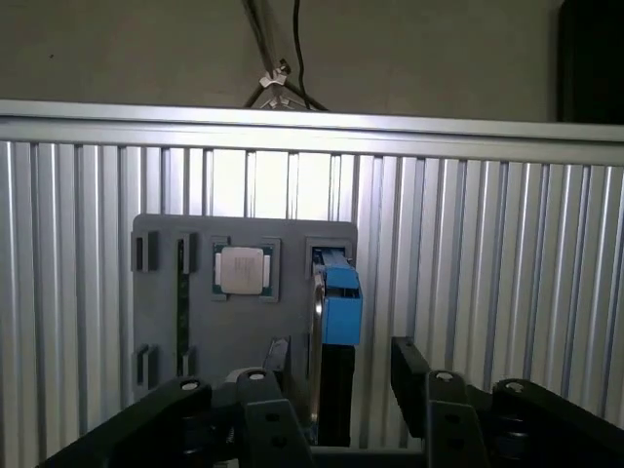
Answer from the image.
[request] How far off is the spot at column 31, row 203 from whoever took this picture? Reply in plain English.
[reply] Close to 35.7 centimeters.
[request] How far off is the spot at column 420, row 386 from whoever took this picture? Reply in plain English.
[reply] Close to 11.7 centimeters.
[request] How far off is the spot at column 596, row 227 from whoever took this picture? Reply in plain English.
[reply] Close to 36.9 centimeters.
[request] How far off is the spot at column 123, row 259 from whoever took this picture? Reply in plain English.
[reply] Close to 36.3 centimeters.
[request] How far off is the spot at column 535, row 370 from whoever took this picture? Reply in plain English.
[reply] Close to 37.8 centimeters.
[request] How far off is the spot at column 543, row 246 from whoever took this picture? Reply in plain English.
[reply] Close to 36.9 centimeters.
